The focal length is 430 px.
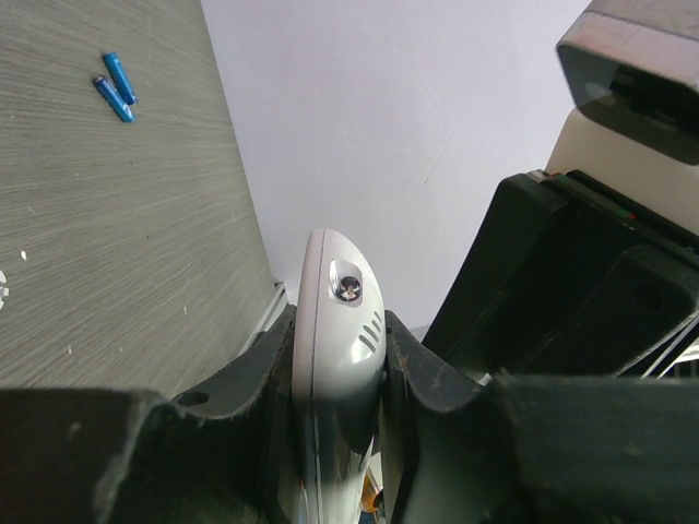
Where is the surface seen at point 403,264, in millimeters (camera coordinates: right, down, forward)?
(100, 1, 814)

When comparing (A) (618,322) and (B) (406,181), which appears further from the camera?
(B) (406,181)

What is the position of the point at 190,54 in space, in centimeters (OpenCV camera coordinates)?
(-21.6, -28.4, 57.4)

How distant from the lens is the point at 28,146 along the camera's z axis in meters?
0.256

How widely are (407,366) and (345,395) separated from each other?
1.6 centimetres

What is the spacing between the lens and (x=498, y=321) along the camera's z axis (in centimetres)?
16.1

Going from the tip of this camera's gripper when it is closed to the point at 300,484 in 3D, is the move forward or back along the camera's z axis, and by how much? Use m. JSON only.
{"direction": "back", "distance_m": 0.052}

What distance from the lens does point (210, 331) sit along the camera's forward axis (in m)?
0.463

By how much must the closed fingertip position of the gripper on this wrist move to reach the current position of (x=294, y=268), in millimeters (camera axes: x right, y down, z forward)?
(-103, -11, 666)

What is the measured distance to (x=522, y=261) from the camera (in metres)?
0.142

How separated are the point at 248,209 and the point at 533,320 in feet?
2.000

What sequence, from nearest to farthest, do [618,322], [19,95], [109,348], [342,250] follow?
1. [342,250]
2. [618,322]
3. [19,95]
4. [109,348]

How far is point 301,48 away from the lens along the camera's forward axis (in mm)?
704

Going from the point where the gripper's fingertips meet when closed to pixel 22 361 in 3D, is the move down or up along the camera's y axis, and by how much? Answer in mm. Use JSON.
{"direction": "down", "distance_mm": 33}

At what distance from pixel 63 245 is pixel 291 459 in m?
0.249

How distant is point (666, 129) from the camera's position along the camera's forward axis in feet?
0.372

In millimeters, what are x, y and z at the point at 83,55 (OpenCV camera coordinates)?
(-208, -163, 330)

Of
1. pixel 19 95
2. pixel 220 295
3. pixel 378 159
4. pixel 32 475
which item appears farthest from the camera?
pixel 378 159

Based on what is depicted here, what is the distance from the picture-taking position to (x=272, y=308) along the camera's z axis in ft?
2.387

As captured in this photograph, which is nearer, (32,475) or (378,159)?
(32,475)

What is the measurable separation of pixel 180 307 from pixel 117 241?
3.98 inches

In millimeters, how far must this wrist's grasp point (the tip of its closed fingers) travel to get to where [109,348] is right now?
221

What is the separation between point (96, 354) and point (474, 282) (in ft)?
0.826

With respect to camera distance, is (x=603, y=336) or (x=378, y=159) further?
(x=378, y=159)

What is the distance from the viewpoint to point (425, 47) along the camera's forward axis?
27.74 inches

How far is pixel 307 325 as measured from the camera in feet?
0.279

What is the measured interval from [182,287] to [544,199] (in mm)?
367
